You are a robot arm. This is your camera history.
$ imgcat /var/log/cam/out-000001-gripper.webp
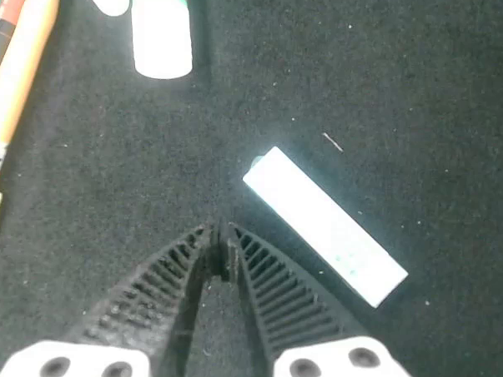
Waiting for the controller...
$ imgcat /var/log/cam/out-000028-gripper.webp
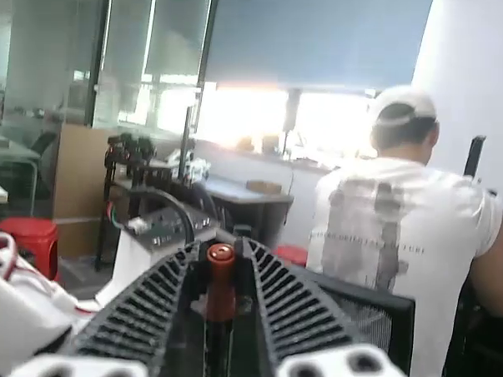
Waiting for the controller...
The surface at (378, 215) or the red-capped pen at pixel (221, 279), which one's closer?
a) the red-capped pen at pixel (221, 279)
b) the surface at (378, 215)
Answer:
a) the red-capped pen at pixel (221, 279)
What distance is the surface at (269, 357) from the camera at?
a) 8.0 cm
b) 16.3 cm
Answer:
a) 8.0 cm
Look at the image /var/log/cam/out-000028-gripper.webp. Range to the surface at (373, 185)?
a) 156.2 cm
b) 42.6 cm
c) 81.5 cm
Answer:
c) 81.5 cm
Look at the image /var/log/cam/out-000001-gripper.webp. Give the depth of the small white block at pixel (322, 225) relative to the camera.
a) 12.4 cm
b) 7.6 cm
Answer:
a) 12.4 cm
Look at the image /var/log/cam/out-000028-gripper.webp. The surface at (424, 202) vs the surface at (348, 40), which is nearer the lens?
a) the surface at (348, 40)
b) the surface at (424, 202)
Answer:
b) the surface at (424, 202)
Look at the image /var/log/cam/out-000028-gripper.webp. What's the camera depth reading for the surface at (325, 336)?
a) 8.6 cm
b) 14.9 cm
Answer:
a) 8.6 cm
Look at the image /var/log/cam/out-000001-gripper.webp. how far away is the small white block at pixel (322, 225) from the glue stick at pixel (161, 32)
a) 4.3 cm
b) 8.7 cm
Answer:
b) 8.7 cm
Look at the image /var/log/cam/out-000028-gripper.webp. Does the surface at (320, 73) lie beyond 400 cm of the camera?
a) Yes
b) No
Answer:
b) No
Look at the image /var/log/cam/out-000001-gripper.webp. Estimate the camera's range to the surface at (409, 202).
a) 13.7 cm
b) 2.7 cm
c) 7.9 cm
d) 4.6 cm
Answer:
a) 13.7 cm
